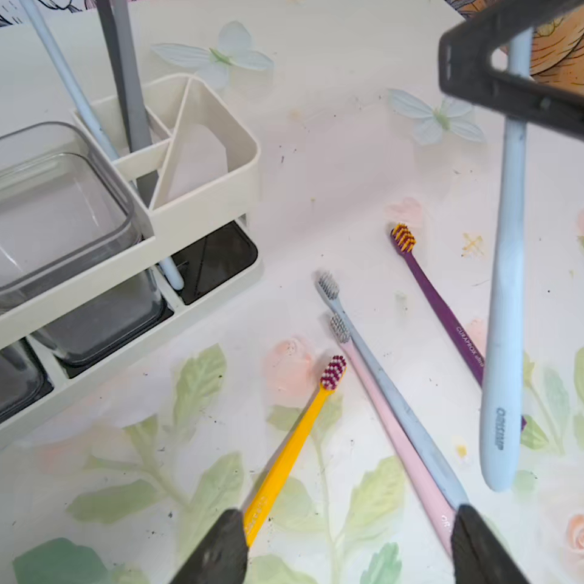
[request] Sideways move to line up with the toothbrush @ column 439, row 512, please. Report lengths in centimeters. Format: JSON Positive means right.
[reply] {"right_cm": 5.6}
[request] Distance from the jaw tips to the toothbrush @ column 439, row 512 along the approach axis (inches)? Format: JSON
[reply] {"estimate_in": 4.5}
